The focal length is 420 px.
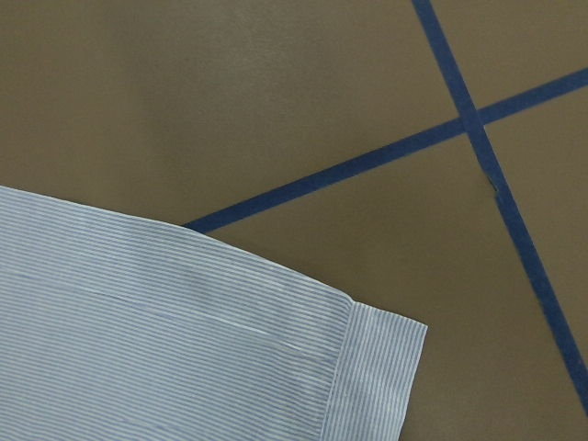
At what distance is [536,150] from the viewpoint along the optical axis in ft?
0.798

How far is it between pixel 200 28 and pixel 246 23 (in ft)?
0.095

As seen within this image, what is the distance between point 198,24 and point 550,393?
0.979 ft

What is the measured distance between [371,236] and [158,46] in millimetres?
177

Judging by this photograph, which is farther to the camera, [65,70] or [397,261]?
[65,70]

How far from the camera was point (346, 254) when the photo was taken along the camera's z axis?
249 millimetres

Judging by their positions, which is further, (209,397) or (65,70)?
(65,70)

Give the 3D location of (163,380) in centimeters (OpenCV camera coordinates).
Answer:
(-7.8, 9.6, 25.2)

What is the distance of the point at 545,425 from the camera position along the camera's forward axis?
0.233 meters

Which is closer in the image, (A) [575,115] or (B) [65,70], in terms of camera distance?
(A) [575,115]

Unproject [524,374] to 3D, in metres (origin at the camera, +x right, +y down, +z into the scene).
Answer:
(0.127, 0.086, 0.236)

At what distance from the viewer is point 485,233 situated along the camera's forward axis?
0.795 feet

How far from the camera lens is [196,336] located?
0.252 metres

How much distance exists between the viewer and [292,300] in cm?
24.7

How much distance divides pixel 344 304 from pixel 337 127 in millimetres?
105

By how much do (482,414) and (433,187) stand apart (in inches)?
5.12

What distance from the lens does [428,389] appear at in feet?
0.787

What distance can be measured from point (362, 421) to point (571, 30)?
0.254m

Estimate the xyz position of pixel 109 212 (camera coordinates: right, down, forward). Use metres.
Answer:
(-0.114, -0.004, 0.262)

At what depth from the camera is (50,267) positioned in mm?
262

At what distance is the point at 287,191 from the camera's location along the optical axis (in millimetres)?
253
